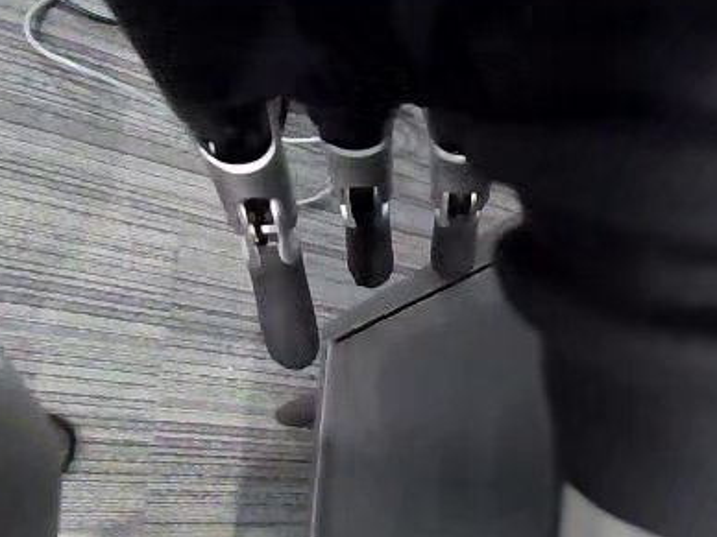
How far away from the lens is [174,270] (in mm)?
607

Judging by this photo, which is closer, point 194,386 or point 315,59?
point 315,59

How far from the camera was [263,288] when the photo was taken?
0.512ft

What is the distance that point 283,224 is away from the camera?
5.76 inches

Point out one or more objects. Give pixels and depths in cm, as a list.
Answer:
- floor [47,220]: 58.3 cm

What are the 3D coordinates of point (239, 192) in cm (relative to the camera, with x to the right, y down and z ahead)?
(-2.7, -1.7, 13.8)

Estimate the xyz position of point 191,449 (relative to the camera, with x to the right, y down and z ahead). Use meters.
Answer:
(-0.166, 0.181, 0.560)

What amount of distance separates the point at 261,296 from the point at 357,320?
23.5 cm

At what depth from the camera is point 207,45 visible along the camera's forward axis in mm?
91

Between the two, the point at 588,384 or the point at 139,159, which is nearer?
the point at 588,384

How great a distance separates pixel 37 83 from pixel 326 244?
313mm

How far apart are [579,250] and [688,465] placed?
0.027 meters

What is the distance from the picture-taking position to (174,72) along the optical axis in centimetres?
9.9

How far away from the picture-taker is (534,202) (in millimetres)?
62

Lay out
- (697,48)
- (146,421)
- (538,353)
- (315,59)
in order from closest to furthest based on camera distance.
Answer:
(697,48), (315,59), (538,353), (146,421)

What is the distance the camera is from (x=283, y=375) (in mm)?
614

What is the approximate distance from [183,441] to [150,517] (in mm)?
75

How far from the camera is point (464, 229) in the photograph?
0.563 feet
